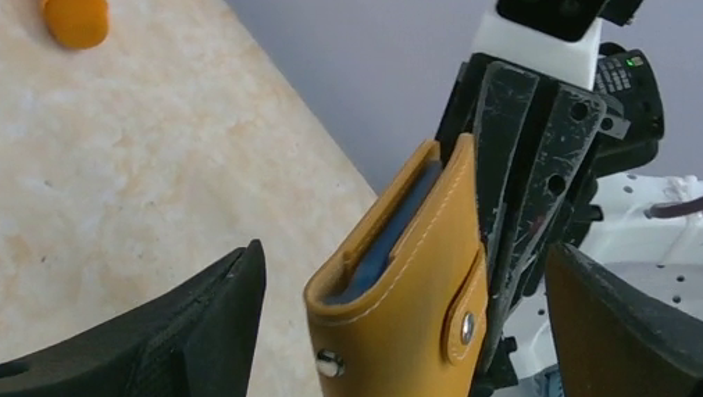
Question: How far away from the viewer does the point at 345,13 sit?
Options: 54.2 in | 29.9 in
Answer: 29.9 in

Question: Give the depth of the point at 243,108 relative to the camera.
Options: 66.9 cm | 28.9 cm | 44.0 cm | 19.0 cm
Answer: 66.9 cm

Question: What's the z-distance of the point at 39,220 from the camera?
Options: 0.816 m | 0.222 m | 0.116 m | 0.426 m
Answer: 0.426 m

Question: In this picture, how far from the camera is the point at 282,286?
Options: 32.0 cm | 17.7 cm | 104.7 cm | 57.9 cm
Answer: 57.9 cm

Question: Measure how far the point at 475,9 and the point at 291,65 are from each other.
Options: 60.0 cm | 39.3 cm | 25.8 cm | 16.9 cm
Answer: 25.8 cm

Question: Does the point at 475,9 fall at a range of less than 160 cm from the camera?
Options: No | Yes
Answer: Yes

